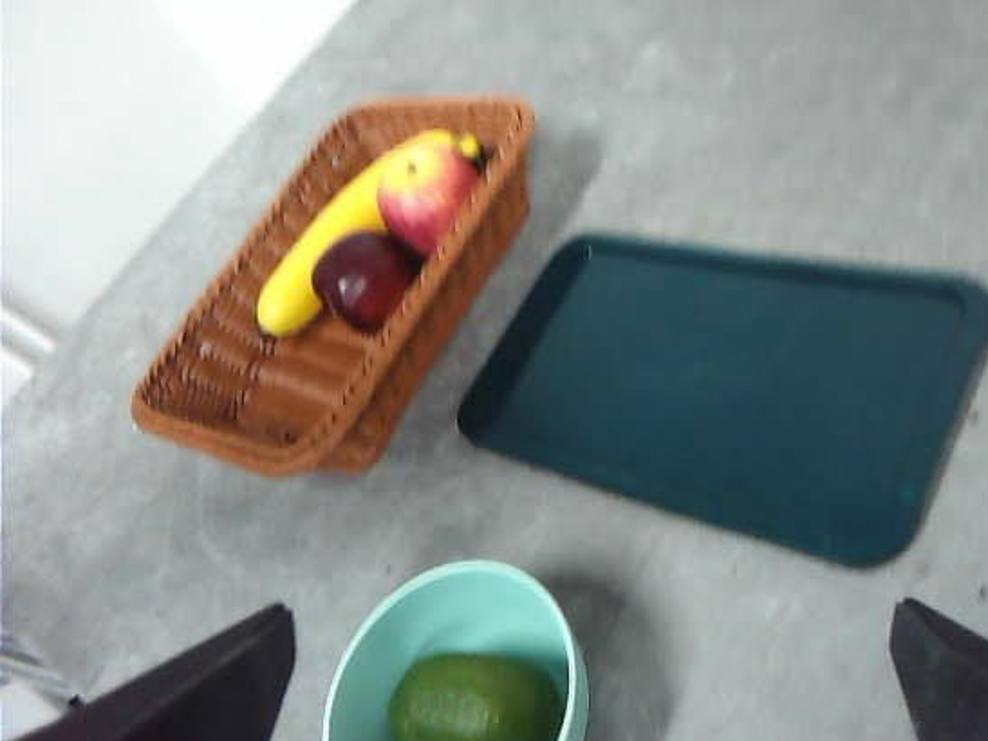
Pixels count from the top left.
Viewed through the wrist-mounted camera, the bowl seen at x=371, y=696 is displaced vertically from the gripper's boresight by 17 cm down.
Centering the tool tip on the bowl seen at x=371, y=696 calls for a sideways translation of 10 cm left.
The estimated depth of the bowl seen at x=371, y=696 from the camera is 37 cm.
